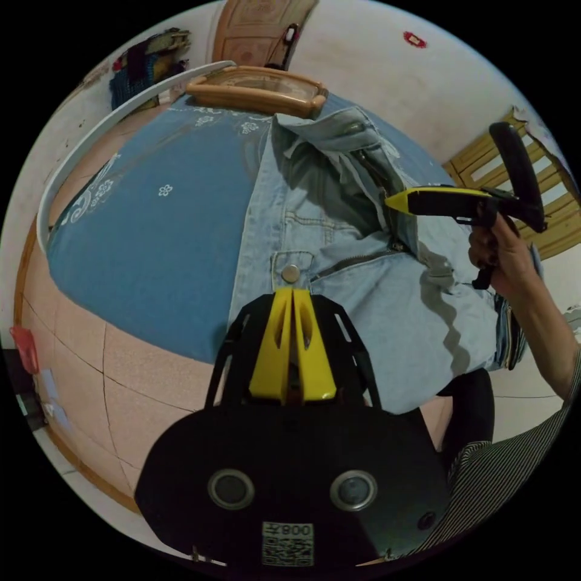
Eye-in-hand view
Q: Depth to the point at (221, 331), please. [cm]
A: 21.4
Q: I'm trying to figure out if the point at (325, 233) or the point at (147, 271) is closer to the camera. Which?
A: point at (147, 271)
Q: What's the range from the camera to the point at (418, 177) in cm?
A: 45.8
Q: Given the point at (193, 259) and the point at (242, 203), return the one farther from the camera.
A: point at (242, 203)
